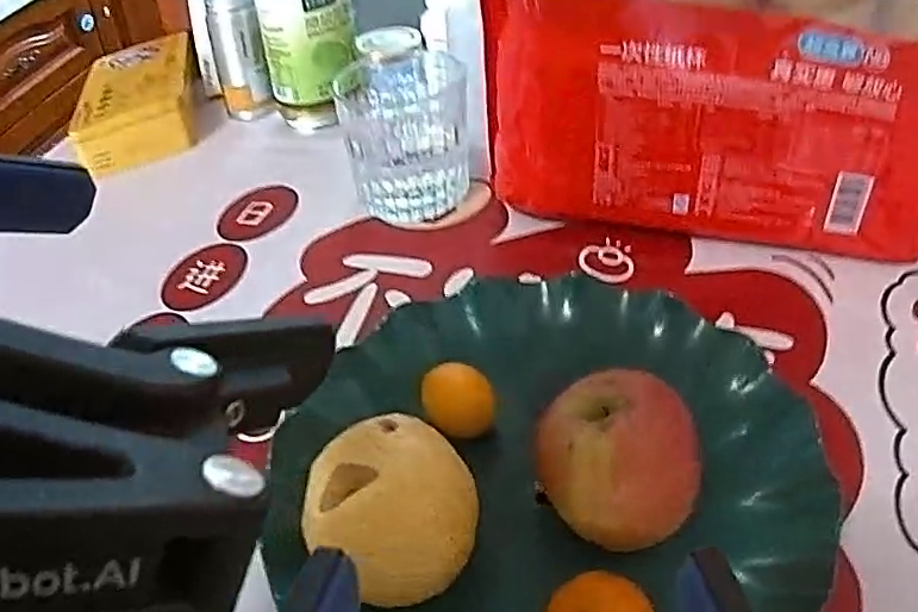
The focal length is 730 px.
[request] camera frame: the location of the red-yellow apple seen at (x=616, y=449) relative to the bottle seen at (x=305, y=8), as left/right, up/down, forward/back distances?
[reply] 18.7 centimeters right, 28.9 centimeters down and 20.6 centimeters back.
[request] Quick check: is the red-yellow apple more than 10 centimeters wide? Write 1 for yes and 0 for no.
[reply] 0
